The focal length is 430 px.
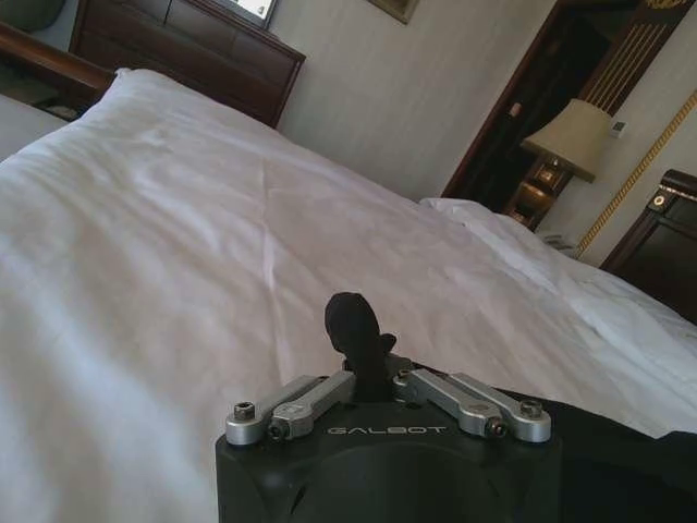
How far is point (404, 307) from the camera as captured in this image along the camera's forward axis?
0.58m

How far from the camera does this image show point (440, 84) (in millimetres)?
3282

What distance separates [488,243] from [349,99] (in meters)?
2.19

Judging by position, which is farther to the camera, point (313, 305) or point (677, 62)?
point (677, 62)

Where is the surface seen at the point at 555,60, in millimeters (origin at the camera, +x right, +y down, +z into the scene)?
(1528, -1550, 3192)

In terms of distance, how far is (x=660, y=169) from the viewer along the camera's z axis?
2.05 m

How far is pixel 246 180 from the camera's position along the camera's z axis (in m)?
0.72

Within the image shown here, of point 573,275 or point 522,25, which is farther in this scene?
point 522,25

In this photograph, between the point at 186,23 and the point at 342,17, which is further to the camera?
the point at 342,17

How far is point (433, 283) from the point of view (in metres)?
0.73

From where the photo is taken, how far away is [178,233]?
18.69 inches

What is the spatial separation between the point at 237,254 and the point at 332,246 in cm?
19.4

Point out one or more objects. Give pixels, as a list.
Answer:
- T-shirt [354, 327]

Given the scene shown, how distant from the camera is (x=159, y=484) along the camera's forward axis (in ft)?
0.73

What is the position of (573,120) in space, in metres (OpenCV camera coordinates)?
(1.135, -0.753, 2.186)

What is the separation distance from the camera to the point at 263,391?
0.997ft

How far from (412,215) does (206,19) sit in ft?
6.30

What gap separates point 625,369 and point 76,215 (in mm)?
913
